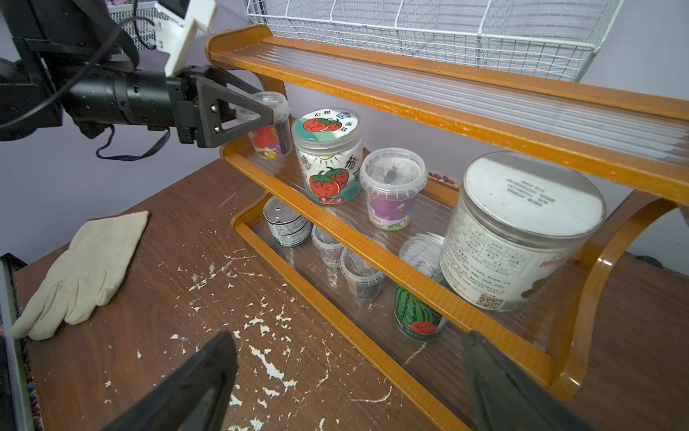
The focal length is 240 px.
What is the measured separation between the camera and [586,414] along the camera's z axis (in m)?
0.277

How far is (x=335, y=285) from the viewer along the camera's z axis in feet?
1.326

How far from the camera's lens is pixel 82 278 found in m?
0.435

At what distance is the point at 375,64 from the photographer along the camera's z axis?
26.2cm

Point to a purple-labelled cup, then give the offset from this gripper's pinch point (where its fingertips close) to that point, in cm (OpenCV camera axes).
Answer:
(392,201), offset (4.6, -5.8, 14.9)

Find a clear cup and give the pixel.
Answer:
(269, 144)

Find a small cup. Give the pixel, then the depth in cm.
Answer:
(328, 248), 36.4 cm

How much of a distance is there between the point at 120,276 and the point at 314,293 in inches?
14.50

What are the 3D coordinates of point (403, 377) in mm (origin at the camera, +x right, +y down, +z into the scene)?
(70, 191, 294)

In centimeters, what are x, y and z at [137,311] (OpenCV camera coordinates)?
(-34.7, 15.8, 40.1)

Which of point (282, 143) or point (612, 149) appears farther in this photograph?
point (282, 143)

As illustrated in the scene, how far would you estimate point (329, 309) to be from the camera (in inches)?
14.08

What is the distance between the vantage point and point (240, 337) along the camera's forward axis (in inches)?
14.19

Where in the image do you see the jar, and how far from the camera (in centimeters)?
(328,163), 27.0 centimeters

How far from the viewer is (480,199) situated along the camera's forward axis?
166mm

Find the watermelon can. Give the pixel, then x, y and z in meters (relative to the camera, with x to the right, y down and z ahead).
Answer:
[418,315], at (0.083, 0.115, 0.279)

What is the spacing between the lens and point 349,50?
29.5 cm

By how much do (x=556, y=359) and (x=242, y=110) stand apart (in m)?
0.366

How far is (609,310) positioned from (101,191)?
1.004 meters

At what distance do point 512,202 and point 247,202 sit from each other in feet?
1.728

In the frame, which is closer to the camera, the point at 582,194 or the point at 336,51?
the point at 582,194

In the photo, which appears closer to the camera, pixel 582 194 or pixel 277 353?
pixel 582 194

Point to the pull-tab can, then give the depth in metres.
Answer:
(284, 224), 0.402 metres
